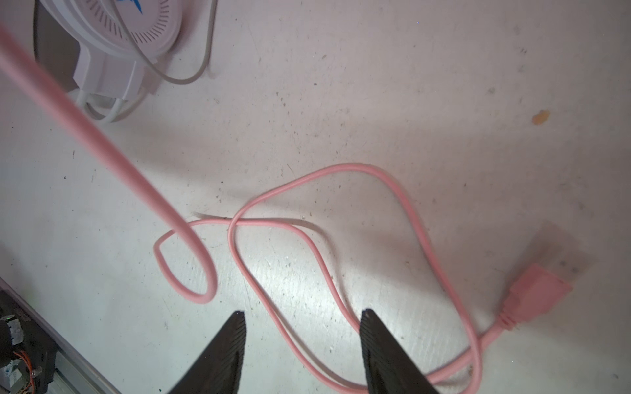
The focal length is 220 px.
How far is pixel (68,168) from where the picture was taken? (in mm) around 302 mm
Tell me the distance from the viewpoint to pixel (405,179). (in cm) around 14.1 cm
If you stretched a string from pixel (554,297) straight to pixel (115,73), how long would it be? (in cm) around 33.7 cm
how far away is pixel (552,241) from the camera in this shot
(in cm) around 11.4 cm
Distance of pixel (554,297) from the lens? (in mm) around 108 mm
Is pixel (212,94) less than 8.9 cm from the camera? no
